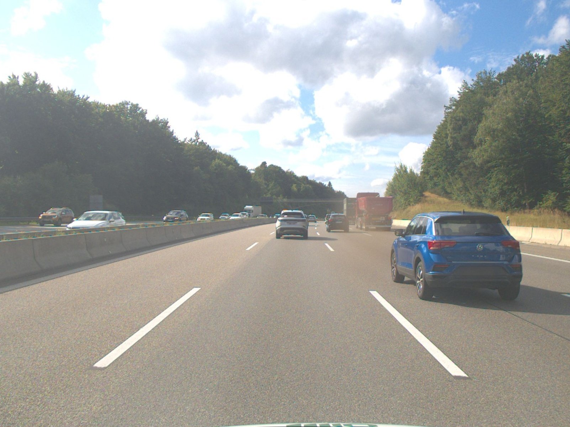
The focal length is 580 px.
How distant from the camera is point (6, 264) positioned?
1277cm

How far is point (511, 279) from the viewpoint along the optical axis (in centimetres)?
851

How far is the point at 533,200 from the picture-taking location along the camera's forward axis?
76.5 metres

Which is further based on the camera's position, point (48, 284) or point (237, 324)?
point (48, 284)

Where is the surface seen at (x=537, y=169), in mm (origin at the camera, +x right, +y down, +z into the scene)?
(33469, -5530, 75283)

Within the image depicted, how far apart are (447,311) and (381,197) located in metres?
42.8

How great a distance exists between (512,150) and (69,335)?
252ft

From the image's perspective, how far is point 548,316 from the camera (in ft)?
28.1

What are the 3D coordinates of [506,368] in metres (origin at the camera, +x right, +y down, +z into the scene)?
(2.24, 1.49, 5.76)

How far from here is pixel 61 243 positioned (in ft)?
52.0

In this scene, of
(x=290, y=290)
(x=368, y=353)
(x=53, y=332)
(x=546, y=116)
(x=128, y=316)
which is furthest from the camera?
(x=546, y=116)

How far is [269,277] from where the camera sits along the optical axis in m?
13.7

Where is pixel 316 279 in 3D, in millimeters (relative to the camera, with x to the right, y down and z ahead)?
(723, 1463, 13371)

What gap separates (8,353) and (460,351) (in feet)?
16.3

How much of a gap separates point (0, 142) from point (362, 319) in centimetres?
7973

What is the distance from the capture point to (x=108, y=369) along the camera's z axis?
5.66 metres

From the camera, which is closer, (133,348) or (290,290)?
(133,348)

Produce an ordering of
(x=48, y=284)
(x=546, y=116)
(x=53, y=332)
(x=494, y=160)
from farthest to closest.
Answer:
(x=494, y=160) → (x=546, y=116) → (x=48, y=284) → (x=53, y=332)

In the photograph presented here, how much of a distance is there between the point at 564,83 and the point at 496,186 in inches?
630

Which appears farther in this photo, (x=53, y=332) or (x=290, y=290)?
(x=290, y=290)

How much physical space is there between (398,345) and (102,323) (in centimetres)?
402

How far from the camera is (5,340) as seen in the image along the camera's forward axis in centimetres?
695

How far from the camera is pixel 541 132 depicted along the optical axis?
74.4m
